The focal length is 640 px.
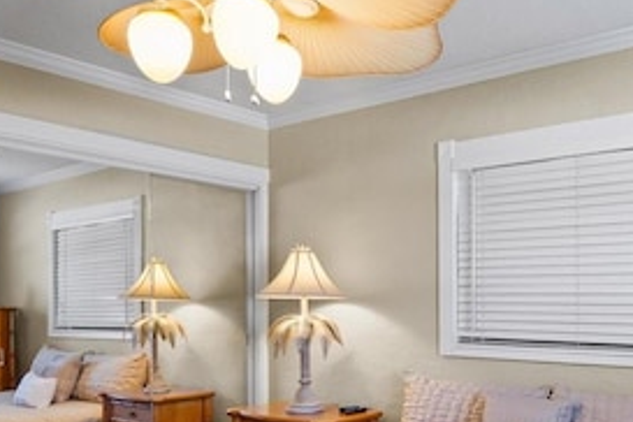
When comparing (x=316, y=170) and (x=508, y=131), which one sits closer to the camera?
(x=508, y=131)

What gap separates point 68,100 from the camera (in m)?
3.41

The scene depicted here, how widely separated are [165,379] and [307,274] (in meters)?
1.08

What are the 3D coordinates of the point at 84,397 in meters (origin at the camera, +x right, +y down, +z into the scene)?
(-1.20, 1.02, 3.62)

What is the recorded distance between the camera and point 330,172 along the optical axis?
12.4ft

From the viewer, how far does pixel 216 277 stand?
403 centimetres

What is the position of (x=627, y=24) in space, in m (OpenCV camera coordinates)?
(1.27, -0.76, 2.55)

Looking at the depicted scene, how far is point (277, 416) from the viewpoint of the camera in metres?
3.12

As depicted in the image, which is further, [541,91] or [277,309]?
[277,309]

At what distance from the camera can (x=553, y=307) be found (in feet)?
8.96

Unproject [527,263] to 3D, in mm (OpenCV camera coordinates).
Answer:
(988, 240, 2856)

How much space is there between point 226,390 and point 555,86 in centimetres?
258

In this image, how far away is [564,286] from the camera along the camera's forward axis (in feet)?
8.88

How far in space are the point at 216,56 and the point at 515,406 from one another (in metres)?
1.61

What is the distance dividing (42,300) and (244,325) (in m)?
1.10

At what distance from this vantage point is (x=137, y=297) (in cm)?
372

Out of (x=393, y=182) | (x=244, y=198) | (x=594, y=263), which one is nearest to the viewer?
(x=594, y=263)

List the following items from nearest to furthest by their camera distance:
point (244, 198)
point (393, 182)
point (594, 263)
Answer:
1. point (594, 263)
2. point (393, 182)
3. point (244, 198)

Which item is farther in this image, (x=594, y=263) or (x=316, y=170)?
(x=316, y=170)

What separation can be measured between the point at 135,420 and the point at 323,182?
5.56 feet

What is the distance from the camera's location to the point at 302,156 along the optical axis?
3946 millimetres

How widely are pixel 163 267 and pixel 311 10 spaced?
2.44m

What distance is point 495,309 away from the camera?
9.65 feet
